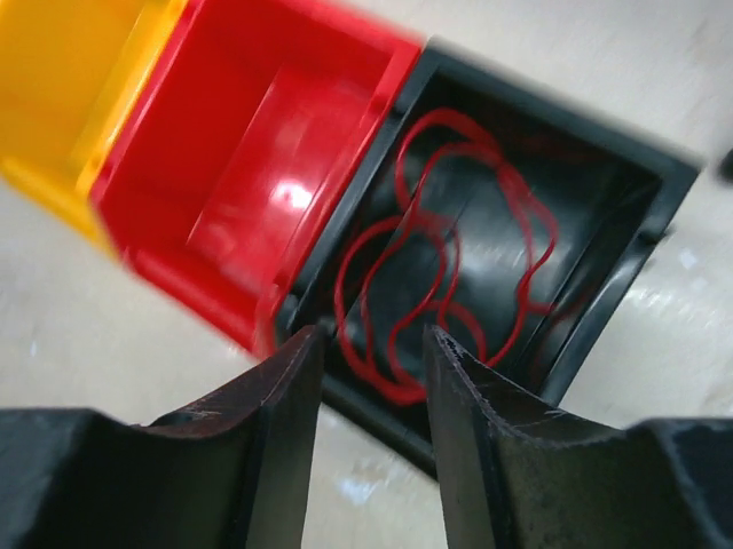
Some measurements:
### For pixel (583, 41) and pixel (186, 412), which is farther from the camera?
Pixel (583, 41)

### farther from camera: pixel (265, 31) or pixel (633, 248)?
Pixel (265, 31)

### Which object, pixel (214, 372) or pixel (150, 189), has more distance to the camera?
Pixel (214, 372)

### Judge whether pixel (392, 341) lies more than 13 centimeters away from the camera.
Yes

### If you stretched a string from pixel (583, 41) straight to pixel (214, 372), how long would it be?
Around 29.8 centimeters

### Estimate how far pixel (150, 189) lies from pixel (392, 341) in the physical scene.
Around 15.8 centimeters

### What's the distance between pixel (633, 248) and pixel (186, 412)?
Around 16.4 centimeters

